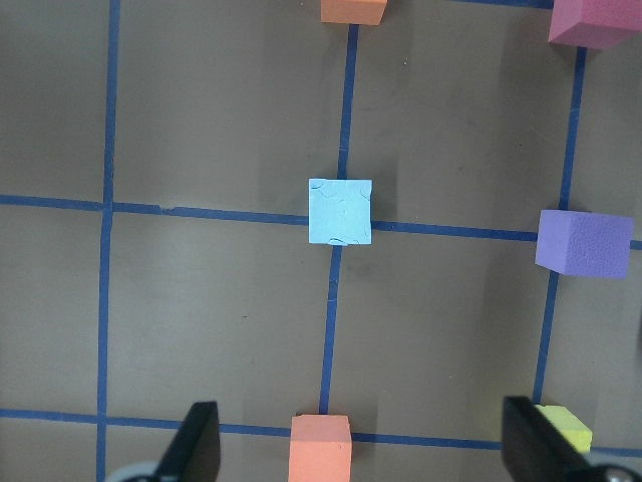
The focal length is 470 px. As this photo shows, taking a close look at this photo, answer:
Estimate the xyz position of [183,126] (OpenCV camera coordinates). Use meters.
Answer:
(-0.143, -0.118, 0.478)

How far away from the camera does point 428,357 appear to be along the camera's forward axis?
0.508 m

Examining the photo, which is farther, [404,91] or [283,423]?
[283,423]

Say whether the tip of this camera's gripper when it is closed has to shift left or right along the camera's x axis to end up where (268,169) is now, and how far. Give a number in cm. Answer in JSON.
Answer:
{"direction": "left", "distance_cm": 6.9}

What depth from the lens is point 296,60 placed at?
1.549 ft

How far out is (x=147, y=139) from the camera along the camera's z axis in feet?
1.572

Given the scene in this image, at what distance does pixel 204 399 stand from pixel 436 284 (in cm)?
28.2

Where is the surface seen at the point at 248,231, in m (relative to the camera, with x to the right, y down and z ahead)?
(-0.079, -0.010, 0.491)

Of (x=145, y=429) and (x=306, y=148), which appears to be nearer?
(x=306, y=148)

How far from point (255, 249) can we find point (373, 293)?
0.441ft

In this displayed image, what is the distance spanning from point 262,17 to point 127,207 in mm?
237

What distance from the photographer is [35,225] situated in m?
0.488

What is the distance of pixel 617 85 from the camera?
1.567ft

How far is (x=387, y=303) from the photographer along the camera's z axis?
501 millimetres

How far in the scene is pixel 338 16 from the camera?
455 mm

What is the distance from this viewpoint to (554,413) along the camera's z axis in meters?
0.496

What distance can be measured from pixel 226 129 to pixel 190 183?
0.067 meters

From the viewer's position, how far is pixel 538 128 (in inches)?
18.97

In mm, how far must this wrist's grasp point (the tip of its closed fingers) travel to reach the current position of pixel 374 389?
369

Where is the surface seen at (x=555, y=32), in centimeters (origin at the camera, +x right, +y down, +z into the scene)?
(23.0, -20.6, 46.0)

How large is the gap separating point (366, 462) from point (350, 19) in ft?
1.540

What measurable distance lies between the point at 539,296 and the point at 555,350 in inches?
2.52

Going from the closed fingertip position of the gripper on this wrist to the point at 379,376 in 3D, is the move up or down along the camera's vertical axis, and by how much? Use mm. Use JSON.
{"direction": "down", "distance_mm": 90}

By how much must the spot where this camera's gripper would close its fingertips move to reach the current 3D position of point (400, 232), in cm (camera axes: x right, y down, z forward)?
(7.0, -6.7, 33.3)
